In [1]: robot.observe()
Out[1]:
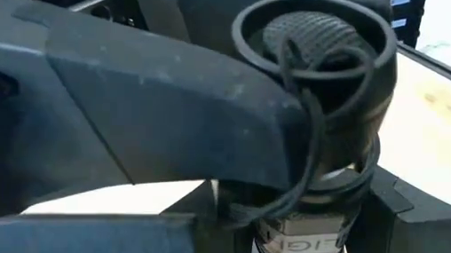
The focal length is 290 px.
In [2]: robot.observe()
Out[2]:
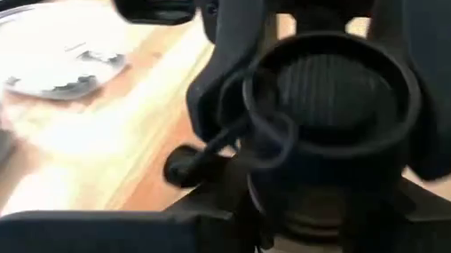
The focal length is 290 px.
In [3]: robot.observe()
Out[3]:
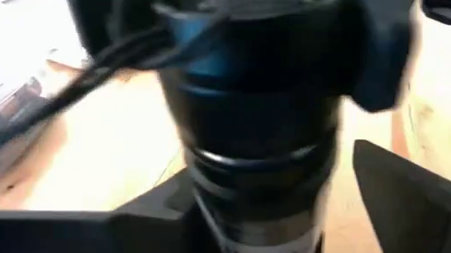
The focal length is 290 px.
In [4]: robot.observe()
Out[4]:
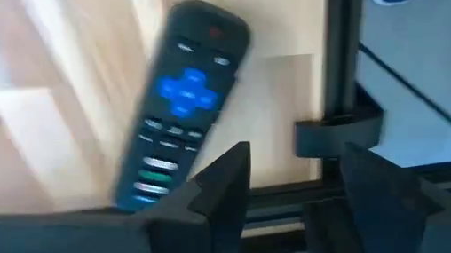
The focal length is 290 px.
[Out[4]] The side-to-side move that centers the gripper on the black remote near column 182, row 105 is 51 millimetres left.
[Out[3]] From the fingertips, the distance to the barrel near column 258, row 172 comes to 54 millimetres.
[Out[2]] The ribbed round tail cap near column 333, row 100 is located 59 millimetres from the end effector's fingertips.
